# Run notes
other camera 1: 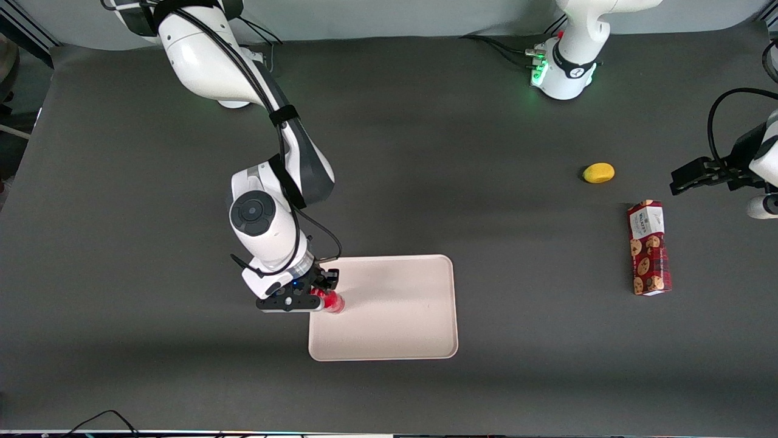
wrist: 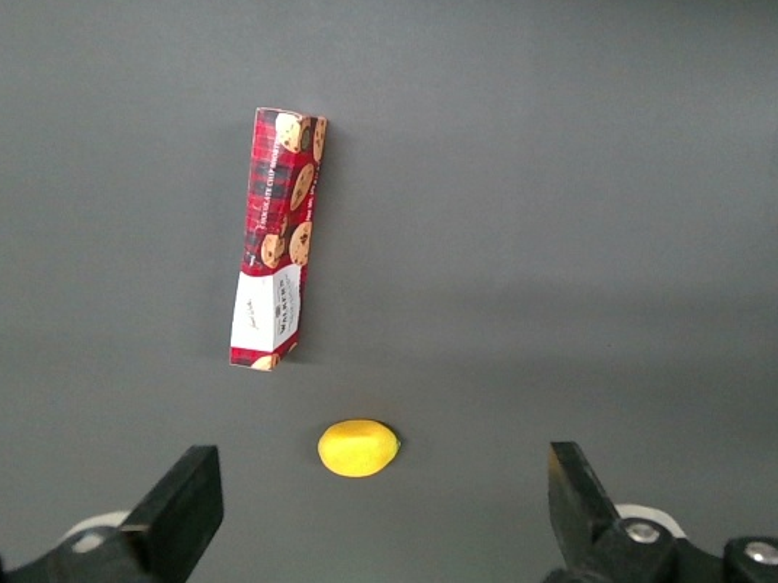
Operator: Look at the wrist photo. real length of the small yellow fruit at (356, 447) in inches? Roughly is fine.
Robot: 3 inches
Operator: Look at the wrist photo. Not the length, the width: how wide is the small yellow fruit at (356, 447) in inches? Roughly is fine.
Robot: 2 inches
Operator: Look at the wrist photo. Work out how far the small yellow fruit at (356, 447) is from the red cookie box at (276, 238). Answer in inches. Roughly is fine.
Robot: 9 inches
